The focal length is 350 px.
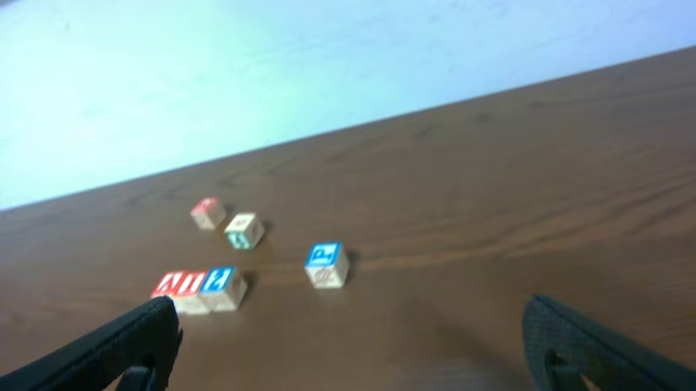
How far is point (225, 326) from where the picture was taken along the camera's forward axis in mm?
334

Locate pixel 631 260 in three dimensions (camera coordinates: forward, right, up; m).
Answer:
(0.268, 0.220, -0.051)

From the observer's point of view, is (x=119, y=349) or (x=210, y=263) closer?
(x=119, y=349)

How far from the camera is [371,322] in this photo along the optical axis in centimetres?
29.2

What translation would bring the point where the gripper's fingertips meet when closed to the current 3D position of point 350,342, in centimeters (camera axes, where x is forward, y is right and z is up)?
(18.7, 0.5, -8.4)

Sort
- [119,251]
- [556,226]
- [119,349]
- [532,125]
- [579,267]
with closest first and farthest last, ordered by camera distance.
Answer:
[119,349], [579,267], [556,226], [532,125], [119,251]

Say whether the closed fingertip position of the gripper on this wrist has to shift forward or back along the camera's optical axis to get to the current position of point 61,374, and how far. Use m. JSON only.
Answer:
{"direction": "back", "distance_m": 0.036}

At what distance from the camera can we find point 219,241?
455mm

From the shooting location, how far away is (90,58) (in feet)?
2.120

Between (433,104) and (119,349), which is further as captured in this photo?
(433,104)

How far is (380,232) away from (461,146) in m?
0.182

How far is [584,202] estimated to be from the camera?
12.97 inches

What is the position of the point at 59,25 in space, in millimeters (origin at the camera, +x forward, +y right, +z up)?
(621, -507, 300)

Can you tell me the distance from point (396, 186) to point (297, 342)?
22.4 cm

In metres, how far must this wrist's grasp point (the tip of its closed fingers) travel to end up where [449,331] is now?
0.201

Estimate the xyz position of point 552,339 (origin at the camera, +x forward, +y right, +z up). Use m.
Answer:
(0.082, 0.049, -0.034)

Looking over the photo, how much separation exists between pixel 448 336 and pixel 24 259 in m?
0.686

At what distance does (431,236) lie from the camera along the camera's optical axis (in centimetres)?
35.2

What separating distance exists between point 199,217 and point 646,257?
47.7cm

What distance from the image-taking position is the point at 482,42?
54.9 cm

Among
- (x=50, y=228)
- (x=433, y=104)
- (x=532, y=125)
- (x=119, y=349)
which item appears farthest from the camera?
(x=50, y=228)

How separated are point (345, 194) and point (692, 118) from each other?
0.393 metres

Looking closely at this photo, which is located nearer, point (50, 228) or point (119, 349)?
point (119, 349)

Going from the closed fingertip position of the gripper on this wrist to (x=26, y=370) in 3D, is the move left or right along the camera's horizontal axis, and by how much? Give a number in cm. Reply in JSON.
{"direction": "left", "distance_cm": 5.4}

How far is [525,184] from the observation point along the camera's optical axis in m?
0.373

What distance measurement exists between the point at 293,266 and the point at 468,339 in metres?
0.189

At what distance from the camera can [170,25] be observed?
1.954ft
